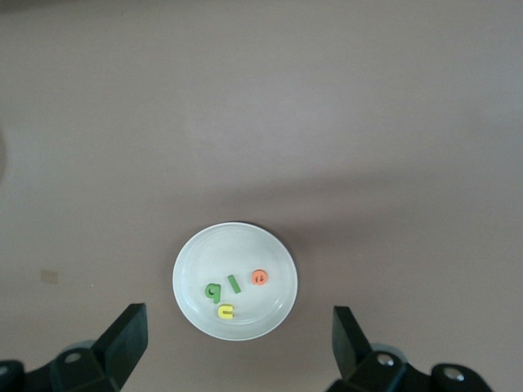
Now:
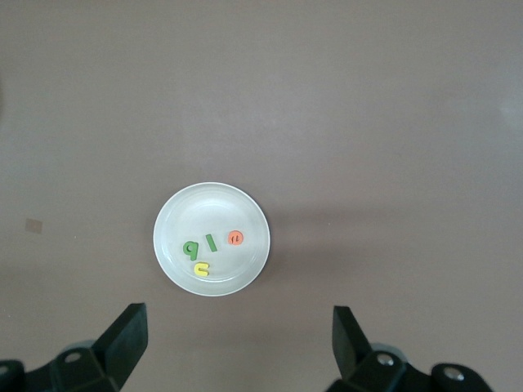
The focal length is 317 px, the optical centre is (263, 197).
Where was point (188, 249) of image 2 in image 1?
[210, 292]
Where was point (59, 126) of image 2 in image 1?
[65, 173]
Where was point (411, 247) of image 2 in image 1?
[452, 274]
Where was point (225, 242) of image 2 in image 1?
[249, 283]
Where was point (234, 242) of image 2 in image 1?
[259, 281]
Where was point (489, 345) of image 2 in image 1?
out of view
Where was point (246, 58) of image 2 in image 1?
[257, 84]
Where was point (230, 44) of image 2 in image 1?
[239, 70]
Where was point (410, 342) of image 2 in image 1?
hidden
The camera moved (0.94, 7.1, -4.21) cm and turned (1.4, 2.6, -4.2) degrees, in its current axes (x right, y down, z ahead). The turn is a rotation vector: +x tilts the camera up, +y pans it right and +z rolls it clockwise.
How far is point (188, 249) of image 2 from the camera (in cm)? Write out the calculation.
In image 1: (210, 292)
Lens distortion: small
Without the rotation = (210, 292) rotated by (-1.4, -2.6, 4.2) degrees = (187, 297)
Disparity in y = 297 - 249 = 48 px
Pixels from centre = 297 - 197 = 100 px
Depth = (focal length · move down - pixels from centre · move ahead) / disparity = (317 · 7.1 - 100 · (-4.21)) / 48 = (2250.7 - (-421)) / 48 = 2671.7 / 48 = 55.7 cm
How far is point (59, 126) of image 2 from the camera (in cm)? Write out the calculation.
In image 1: (65, 173)
Lens distortion: small
Without the rotation = (65, 173) rotated by (-1.4, -2.6, 4.2) degrees = (47, 165)
Disparity in y = 165 - 126 = 39 px
Pixels from centre = 165 - 197 = -32 px
Depth = (focal length · move down - pixels from centre · move ahead) / disparity = (317 · 7.1 - (-32) · (-4.21)) / 39 = (2250.7 - 134.72) / 39 = 2115.98 / 39 = 54.3 cm
